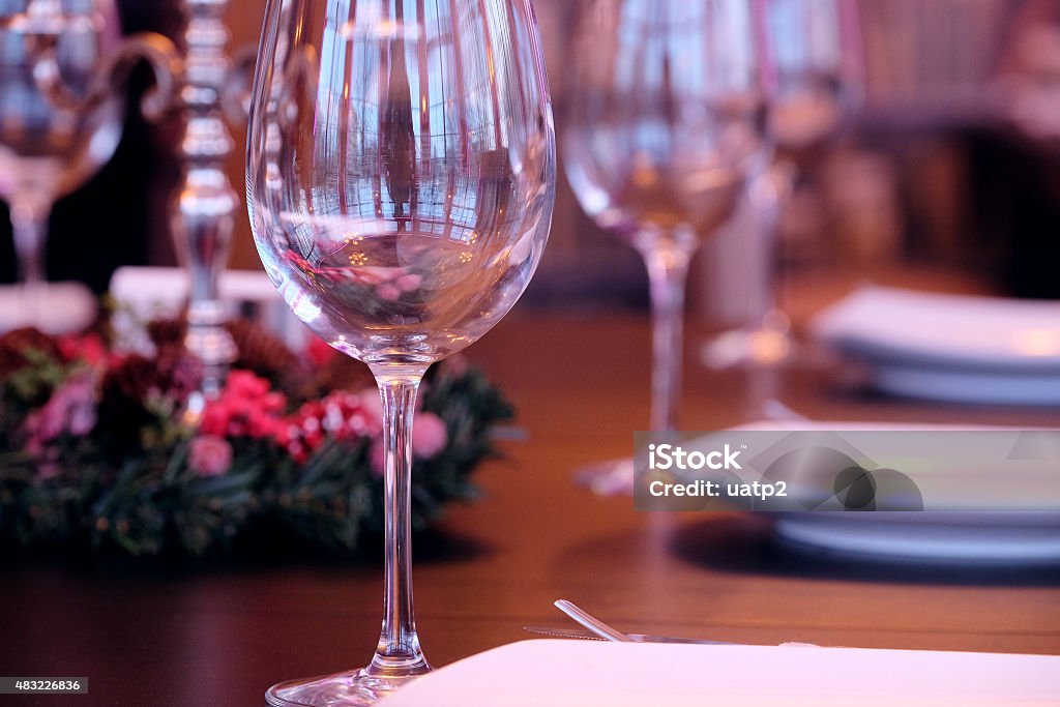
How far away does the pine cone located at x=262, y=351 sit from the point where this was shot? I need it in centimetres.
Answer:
About 94.8 cm.
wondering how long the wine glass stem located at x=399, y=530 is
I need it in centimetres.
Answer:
About 9.6 cm.
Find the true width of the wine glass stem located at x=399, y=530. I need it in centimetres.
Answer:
About 0.7 cm.
